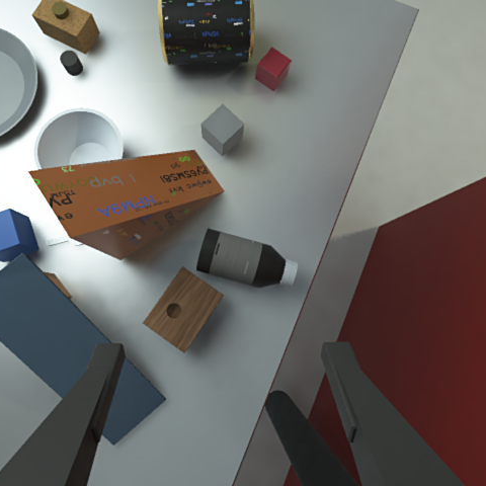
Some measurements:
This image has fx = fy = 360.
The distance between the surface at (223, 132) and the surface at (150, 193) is 0.12 m.
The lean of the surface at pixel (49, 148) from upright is 27 degrees.
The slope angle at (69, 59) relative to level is 1 degree.
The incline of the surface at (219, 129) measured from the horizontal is 0 degrees.
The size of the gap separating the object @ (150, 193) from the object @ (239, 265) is 0.03 m.
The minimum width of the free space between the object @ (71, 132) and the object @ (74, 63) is 0.08 m.
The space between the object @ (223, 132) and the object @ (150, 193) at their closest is 0.02 m.
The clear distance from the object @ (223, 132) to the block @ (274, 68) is 0.07 m.
